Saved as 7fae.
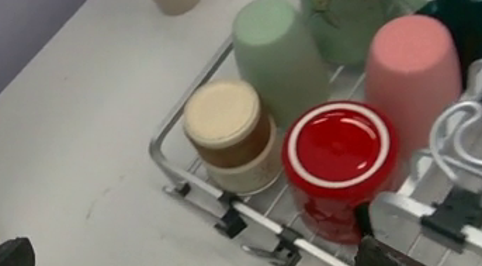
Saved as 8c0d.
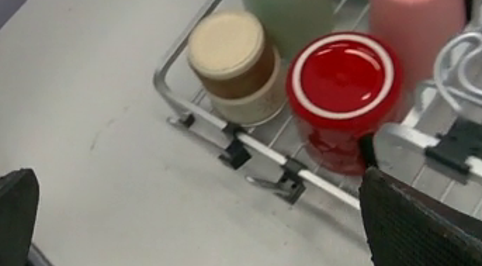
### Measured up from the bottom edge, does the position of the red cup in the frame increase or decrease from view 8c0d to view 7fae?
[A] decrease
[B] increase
[A] decrease

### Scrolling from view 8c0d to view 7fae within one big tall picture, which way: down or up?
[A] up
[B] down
[A] up

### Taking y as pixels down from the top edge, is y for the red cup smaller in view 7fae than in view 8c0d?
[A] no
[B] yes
[A] no

